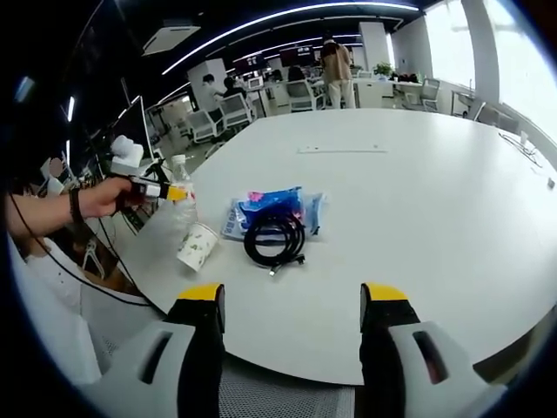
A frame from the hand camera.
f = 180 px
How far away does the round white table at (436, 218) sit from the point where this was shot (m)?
0.271 m
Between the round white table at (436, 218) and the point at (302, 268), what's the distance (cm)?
27.8 cm
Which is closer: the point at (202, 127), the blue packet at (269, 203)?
the blue packet at (269, 203)
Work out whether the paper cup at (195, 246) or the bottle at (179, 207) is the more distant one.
the bottle
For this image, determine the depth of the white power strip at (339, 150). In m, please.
0.550 m
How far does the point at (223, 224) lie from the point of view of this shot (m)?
0.400 m
